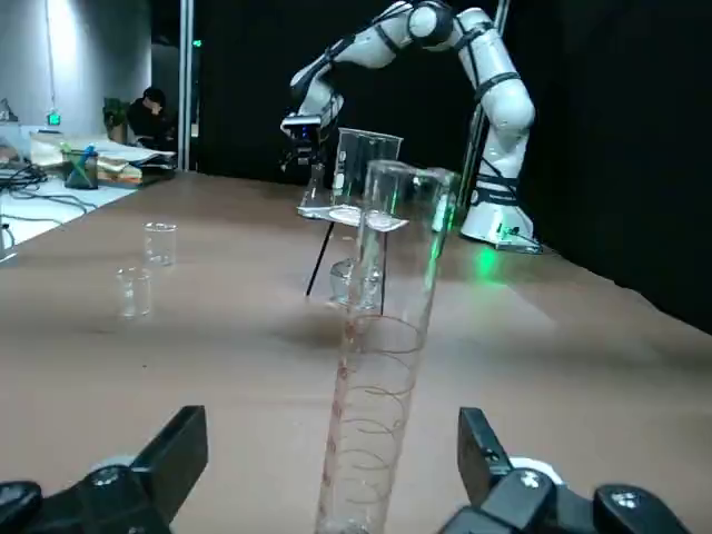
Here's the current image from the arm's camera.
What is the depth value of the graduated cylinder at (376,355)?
15.6 cm.
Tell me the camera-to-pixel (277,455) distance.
Depth: 33.7 cm.
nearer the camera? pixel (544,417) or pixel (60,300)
That's pixel (544,417).
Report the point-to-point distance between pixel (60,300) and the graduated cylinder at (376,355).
Roughly 53.1 cm in a straight line.
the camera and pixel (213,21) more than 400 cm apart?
No
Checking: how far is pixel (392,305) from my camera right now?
Depth: 15.2 cm.
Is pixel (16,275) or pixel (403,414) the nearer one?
Pixel (403,414).
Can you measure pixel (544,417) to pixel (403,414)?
Roughly 33.7 cm.
